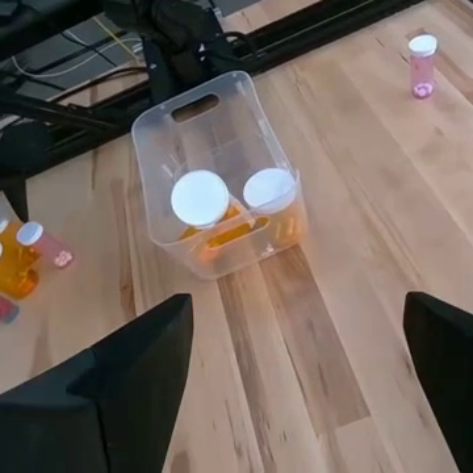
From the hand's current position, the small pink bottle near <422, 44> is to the right.
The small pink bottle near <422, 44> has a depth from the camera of 17.0 in.
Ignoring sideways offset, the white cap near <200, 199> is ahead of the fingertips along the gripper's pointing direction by 8.7 in.
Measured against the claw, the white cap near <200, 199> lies left.
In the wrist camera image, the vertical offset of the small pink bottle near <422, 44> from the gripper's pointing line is 3.4 in up.
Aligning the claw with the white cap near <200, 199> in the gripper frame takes 2.3 in left and 1.3 in down.
